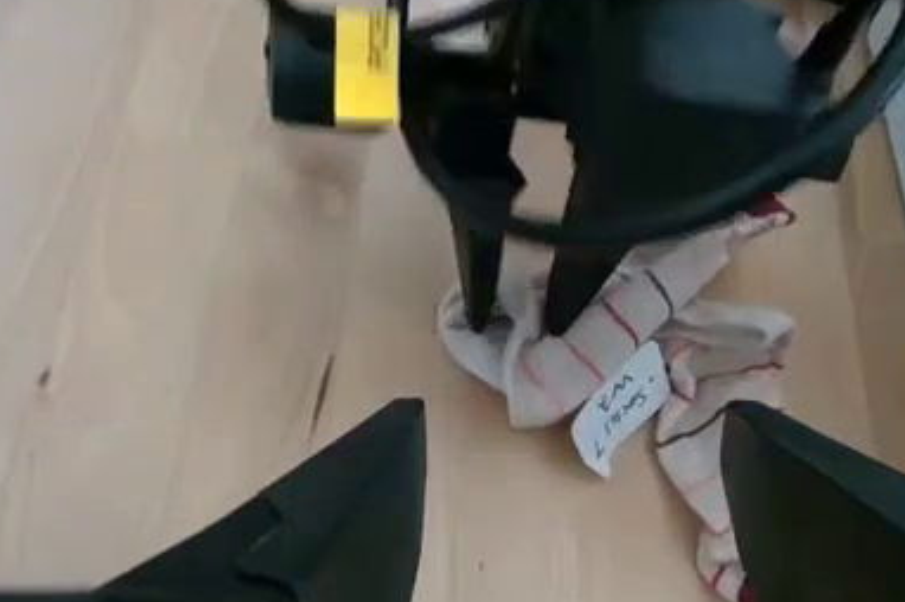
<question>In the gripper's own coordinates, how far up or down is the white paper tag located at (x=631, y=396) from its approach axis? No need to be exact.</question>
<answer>down: 8 centimeters</answer>
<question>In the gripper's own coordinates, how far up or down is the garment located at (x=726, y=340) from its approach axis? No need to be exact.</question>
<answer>down: 6 centimeters</answer>
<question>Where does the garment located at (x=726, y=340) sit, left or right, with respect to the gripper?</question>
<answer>right</answer>
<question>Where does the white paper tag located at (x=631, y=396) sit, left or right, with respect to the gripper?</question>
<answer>right</answer>
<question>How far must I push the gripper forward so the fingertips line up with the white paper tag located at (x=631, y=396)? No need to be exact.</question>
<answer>17 centimeters</answer>
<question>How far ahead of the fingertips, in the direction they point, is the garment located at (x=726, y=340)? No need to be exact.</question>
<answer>19 centimeters</answer>
